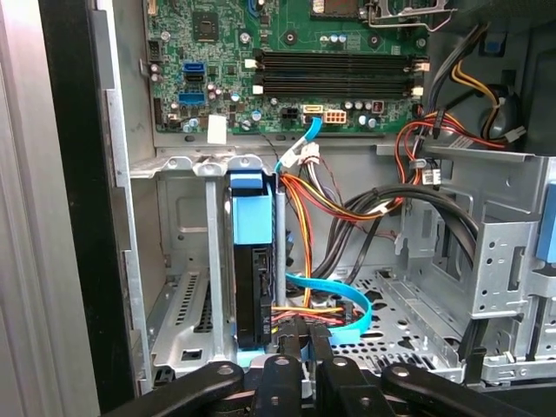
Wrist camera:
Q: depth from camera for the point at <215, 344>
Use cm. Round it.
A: 20
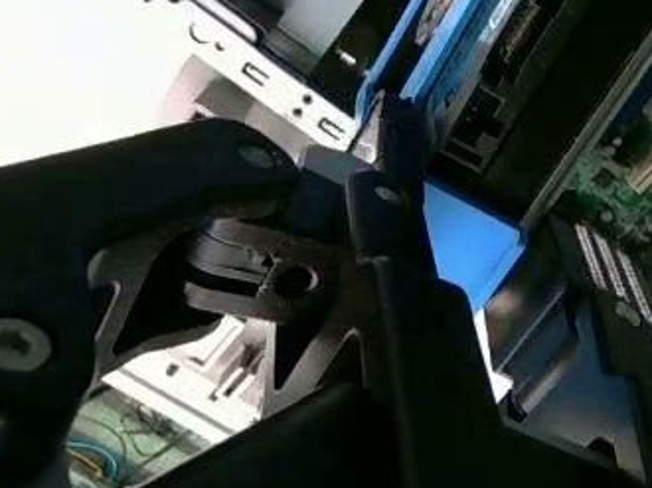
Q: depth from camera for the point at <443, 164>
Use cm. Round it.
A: 15
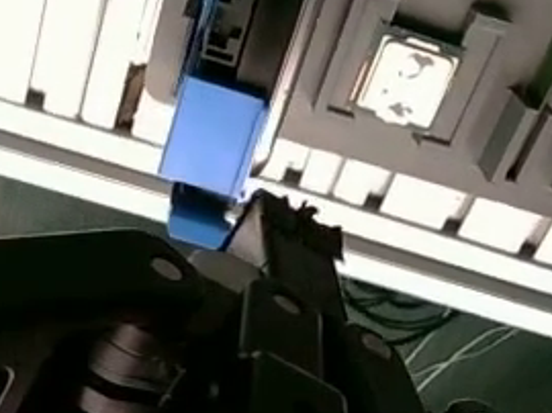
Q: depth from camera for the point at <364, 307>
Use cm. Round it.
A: 140
